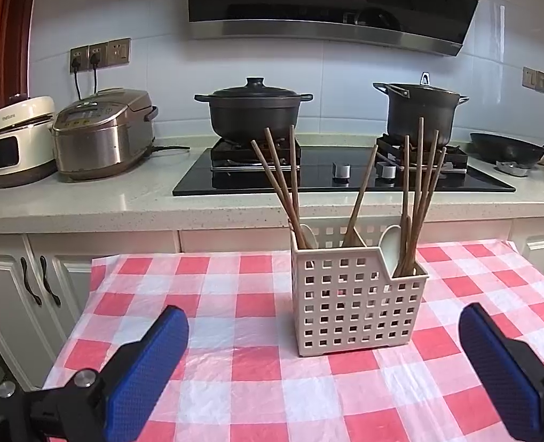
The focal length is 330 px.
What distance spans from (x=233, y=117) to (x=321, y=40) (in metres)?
0.510

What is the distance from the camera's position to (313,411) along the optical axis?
293 mm

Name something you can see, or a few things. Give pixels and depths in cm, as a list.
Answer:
- kitchen counter (111,198): 62.8 cm
- single wooden handle (360,196): 37.7 cm
- black stove (340,178): 67.4 cm
- white spoon (391,241): 38.1 cm
- rice cooker (103,134): 72.1 cm
- white perforated caddy (358,300): 33.4 cm

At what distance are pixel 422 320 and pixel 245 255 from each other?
330mm

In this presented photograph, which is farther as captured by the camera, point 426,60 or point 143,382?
point 426,60

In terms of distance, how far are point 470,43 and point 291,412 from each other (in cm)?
134.2

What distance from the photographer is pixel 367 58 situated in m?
1.012

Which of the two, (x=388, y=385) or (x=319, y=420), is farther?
(x=388, y=385)

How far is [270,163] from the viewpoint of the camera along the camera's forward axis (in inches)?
30.57

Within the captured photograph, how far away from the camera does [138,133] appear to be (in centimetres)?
83.4

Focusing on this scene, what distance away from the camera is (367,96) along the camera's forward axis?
1.067m

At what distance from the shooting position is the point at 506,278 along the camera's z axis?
47.8cm

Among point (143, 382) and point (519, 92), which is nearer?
point (143, 382)

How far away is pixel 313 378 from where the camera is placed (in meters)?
0.336

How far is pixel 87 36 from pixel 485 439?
4.741ft

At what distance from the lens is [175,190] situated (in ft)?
2.058

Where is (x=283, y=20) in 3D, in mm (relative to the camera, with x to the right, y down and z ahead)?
(13, -600, 859)

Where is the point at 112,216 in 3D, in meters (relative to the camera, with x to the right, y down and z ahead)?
(-0.296, -0.007, 0.561)
